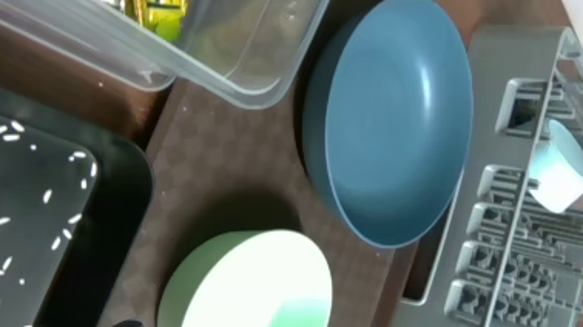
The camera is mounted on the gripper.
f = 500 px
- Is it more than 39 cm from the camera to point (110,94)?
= nope
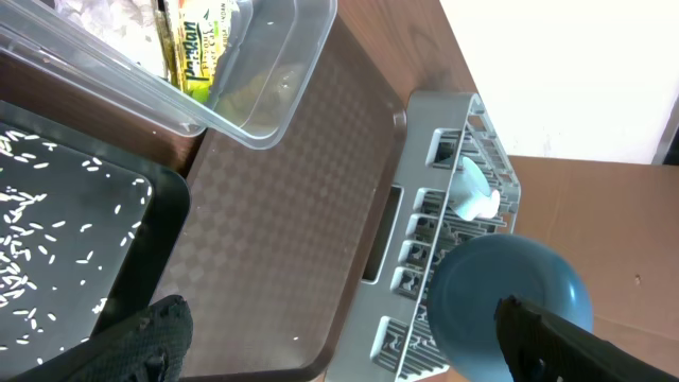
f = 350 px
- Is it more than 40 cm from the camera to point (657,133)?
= yep
